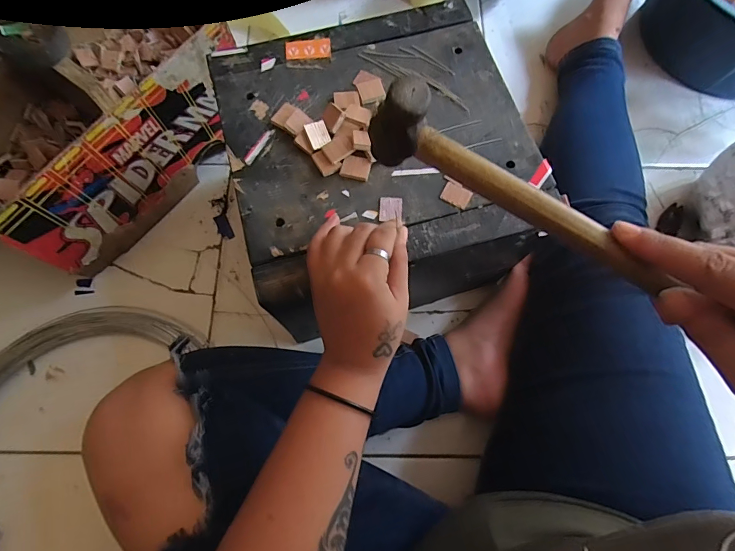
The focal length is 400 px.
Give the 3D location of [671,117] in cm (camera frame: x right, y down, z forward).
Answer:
(48.2, -25.0, 63.6)

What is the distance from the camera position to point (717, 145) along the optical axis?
606 mm

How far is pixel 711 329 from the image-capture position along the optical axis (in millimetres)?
181

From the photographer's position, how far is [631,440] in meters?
0.347

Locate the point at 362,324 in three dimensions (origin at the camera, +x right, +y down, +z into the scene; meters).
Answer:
(-0.003, 0.034, 0.284)

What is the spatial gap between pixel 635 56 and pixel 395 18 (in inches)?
20.11

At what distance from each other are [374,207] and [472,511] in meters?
0.262

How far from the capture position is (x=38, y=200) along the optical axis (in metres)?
0.416

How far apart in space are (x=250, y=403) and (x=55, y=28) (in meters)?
0.419

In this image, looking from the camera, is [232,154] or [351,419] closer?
[351,419]

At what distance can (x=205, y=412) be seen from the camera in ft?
1.106

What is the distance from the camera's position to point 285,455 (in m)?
0.267

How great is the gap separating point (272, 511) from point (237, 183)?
261 mm

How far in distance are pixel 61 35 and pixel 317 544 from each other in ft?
1.699

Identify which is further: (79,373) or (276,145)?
(79,373)

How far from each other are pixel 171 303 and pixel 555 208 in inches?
19.77

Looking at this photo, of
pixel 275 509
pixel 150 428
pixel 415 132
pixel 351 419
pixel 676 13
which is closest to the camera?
pixel 415 132

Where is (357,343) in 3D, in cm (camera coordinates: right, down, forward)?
(-0.7, 4.8, 28.7)

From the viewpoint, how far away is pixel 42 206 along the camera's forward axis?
42.2 cm

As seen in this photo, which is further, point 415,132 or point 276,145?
point 276,145

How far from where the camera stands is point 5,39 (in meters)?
0.379

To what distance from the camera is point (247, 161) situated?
0.370 metres

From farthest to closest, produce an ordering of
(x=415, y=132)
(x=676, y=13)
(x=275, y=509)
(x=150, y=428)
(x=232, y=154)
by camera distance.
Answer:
1. (x=676, y=13)
2. (x=232, y=154)
3. (x=150, y=428)
4. (x=275, y=509)
5. (x=415, y=132)
